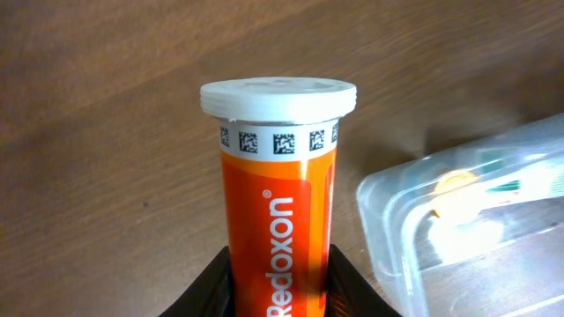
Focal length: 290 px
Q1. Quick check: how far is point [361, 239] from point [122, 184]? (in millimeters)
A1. 214 mm or so.

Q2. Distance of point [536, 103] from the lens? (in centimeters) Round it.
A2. It's 26 cm away.

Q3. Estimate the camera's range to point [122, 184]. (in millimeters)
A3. Close to 234 mm.

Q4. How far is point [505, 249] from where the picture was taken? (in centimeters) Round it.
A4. Estimated at 29 cm.

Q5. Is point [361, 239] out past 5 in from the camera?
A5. yes

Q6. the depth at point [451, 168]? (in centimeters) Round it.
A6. It's about 26 cm away.

